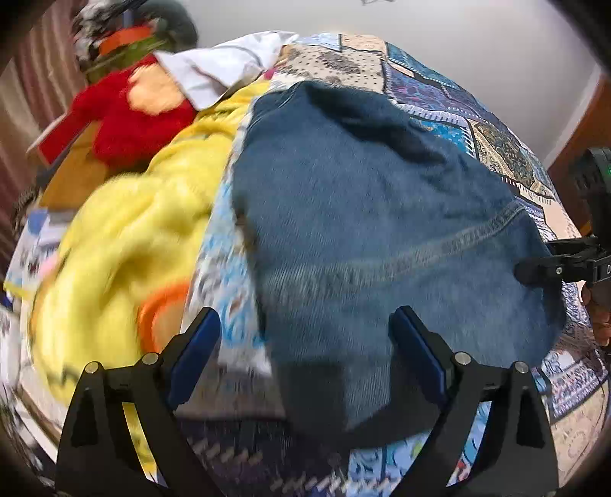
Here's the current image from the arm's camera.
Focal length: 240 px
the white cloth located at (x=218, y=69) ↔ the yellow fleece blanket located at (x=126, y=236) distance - 0.42 m
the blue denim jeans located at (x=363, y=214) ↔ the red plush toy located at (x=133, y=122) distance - 0.34 m
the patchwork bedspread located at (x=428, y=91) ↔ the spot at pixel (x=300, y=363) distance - 0.67 m
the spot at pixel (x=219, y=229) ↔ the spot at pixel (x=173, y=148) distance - 0.14 m
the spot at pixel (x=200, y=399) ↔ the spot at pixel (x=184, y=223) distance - 0.11 m
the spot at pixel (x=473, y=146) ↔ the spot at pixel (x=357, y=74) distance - 0.30 m
